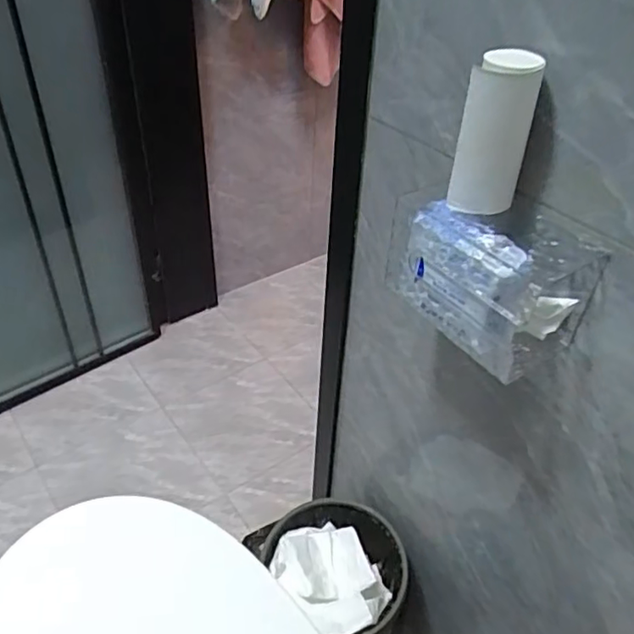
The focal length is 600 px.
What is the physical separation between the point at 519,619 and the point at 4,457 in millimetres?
1172

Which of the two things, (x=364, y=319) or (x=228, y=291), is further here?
(x=228, y=291)

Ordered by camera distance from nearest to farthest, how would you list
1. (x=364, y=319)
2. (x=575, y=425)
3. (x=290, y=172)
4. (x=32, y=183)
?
(x=575, y=425) < (x=364, y=319) < (x=32, y=183) < (x=290, y=172)

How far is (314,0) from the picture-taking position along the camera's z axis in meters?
1.561

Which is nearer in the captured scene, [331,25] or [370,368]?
[370,368]

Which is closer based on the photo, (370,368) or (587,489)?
(587,489)

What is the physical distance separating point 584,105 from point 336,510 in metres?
0.759

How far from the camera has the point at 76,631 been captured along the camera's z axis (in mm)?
743

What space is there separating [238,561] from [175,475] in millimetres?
627

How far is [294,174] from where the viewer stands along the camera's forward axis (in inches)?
72.99

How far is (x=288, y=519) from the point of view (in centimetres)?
103.4

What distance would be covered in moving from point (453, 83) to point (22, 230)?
6.020ft

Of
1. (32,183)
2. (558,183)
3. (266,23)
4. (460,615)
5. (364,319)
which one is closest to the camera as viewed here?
(558,183)

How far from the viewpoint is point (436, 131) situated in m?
0.638

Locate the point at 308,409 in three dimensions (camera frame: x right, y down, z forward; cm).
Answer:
(-2.3, 23.6, 153.5)

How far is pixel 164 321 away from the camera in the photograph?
1780 mm

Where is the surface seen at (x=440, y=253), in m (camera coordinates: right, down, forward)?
(0.115, -0.059, 0.561)

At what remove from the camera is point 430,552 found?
3.124 ft

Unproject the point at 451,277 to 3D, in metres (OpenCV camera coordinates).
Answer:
(0.125, -0.037, 0.560)

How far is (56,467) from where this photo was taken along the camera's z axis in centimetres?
139.1

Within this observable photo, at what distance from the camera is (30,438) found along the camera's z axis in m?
1.465

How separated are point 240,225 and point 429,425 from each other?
113.1cm

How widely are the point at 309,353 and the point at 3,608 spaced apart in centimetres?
106.6
